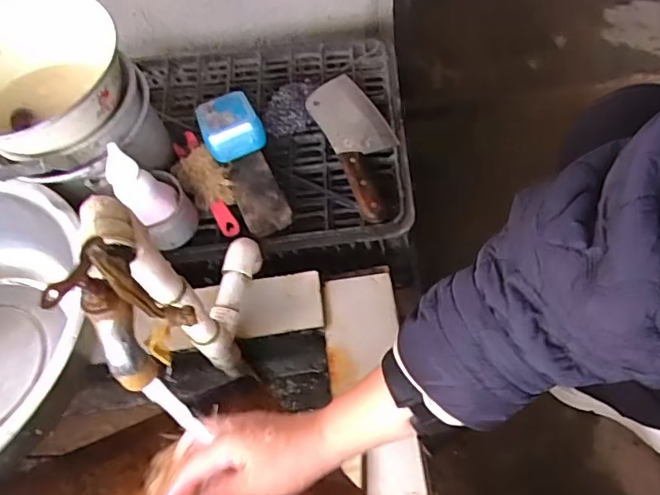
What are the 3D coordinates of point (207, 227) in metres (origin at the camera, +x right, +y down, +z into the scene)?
(-0.153, -0.025, 0.708)

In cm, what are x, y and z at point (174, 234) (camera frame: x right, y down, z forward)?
(-18.0, -1.4, 65.7)

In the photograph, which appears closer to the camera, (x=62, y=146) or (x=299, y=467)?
(x=299, y=467)

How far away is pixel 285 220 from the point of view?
0.656 meters

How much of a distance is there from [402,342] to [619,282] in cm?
17.4

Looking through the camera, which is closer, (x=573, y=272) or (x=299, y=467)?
(x=573, y=272)

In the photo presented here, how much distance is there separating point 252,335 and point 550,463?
18.23 inches

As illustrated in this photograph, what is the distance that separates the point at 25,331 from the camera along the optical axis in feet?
2.163

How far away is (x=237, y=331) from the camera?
58.9cm

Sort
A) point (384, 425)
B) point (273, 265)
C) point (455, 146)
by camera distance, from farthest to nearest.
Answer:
1. point (455, 146)
2. point (273, 265)
3. point (384, 425)

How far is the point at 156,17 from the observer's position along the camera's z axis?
906 mm

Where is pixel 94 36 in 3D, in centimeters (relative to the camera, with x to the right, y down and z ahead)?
(-25.8, -23.4, 64.0)

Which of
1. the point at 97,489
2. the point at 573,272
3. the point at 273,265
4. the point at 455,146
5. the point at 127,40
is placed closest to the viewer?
the point at 573,272

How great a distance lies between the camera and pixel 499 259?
34.8cm

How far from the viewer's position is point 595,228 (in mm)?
264

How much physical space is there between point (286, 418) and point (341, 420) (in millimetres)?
54

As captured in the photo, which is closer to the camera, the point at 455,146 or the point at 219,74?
the point at 219,74

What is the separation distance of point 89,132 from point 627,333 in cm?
55.9

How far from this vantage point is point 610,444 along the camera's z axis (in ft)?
2.330

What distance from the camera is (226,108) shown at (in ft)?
2.319

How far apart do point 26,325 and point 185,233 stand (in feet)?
0.678

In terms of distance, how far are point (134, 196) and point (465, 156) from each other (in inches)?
24.89

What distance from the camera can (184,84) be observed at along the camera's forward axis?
0.853 m
